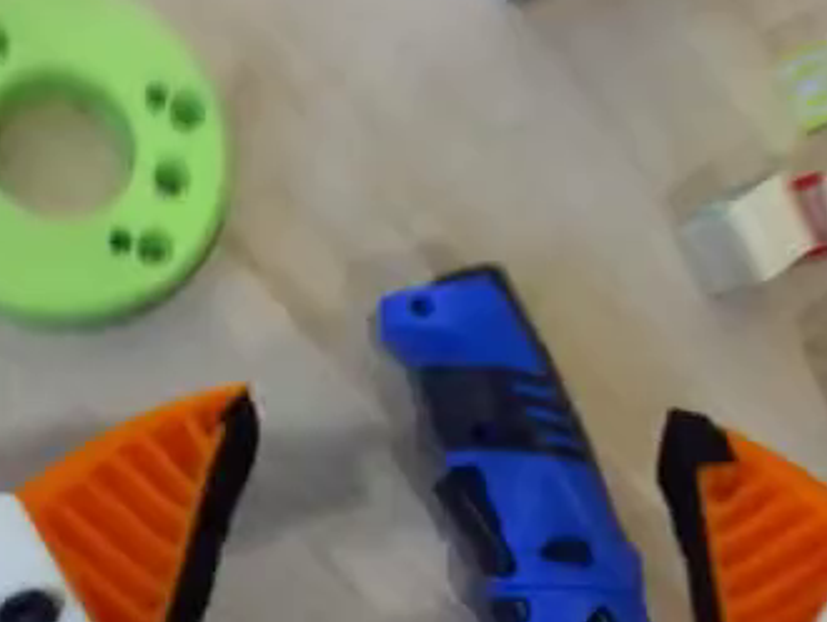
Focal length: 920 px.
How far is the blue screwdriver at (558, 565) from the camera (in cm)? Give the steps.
Physical size ≈ 4.3 cm
Endpoints: (482, 593), (628, 540)
Apparent size = sqrt((628 - 482)^2 + (593 - 540)^2) = 155 px
Distance from the camera = focal length * physical size / apparent size = 920 * 4.3 / 155 = 25.5 cm
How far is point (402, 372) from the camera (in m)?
0.29
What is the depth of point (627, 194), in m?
0.33
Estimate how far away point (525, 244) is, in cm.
31.2
